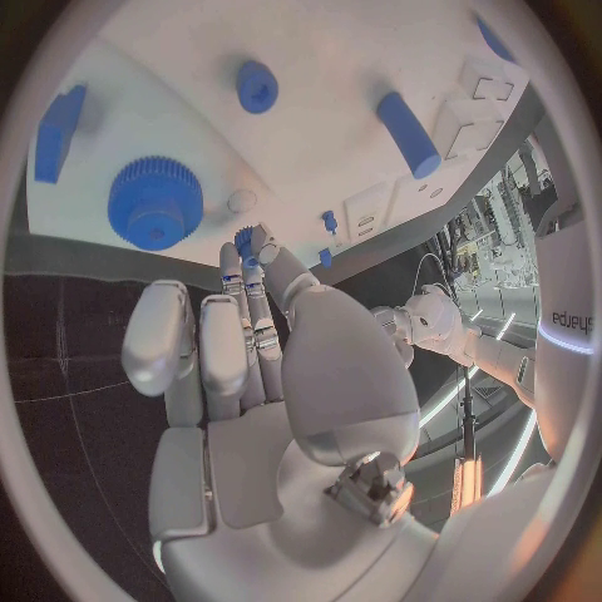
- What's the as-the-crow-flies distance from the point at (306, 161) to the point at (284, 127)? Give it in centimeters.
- Estimated: 3.0 centimeters.
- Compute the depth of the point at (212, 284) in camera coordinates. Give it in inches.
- Approximately 9.7 inches.
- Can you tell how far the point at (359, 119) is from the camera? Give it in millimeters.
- The depth is 69 millimeters.
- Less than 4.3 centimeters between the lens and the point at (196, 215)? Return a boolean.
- False
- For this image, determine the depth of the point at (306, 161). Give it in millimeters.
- About 93 millimeters from the camera.
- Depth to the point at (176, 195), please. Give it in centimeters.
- It's about 7.3 centimeters away.
